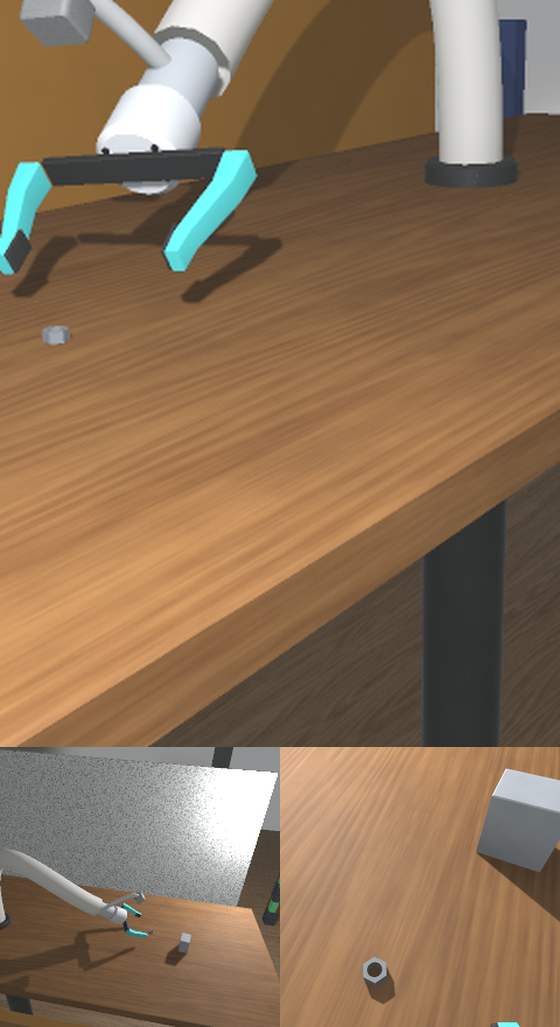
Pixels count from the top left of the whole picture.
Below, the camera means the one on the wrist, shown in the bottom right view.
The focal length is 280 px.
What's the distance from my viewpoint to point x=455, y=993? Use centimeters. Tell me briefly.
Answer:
Point x=455, y=993 appears at a camera distance of 15.6 cm.
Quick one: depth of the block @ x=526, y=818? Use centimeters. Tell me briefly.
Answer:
The distance from the camera to the block @ x=526, y=818 is 17.9 cm.
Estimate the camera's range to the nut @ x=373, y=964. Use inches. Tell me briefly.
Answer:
The range from the camera to the nut @ x=373, y=964 is 6.3 in.
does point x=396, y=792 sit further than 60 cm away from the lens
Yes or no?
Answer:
no
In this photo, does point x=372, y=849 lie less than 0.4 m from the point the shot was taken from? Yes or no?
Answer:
yes
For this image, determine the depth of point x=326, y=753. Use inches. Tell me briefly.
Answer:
The distance from the camera to point x=326, y=753 is 11.6 in.
